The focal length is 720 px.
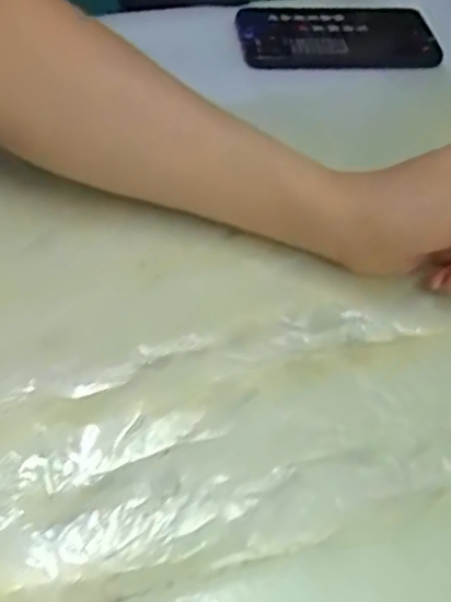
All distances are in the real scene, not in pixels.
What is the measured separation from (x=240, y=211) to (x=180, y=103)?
0.229 ft

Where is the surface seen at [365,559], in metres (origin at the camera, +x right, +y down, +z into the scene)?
(0.060, 0.112, 0.322)

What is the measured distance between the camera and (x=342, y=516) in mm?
332

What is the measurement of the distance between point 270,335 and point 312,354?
0.024 meters

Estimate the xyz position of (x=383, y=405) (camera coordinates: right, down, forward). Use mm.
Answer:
(79, 52, 369)

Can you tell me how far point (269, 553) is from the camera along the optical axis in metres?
0.318

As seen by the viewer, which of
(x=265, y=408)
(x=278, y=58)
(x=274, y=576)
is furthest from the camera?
(x=278, y=58)

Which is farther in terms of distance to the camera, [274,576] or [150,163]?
[150,163]

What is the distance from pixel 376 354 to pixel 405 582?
0.117 m

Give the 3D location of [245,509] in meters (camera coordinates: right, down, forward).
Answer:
(0.009, 0.093, 0.328)

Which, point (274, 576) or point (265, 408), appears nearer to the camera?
point (274, 576)

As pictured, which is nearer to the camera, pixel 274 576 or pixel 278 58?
pixel 274 576

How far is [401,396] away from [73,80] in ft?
0.795

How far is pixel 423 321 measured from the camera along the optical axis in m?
0.405

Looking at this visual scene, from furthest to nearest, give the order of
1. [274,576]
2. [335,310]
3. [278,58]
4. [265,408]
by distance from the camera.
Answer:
[278,58]
[335,310]
[265,408]
[274,576]

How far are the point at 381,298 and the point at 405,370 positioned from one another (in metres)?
0.047

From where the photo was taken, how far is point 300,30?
571 millimetres

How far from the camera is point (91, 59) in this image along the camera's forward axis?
384 mm

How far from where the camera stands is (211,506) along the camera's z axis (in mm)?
326

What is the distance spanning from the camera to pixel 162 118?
390 mm

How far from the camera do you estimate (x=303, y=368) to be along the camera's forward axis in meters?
0.380

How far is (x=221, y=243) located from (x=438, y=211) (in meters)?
0.119

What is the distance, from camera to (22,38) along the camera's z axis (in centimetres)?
38.3
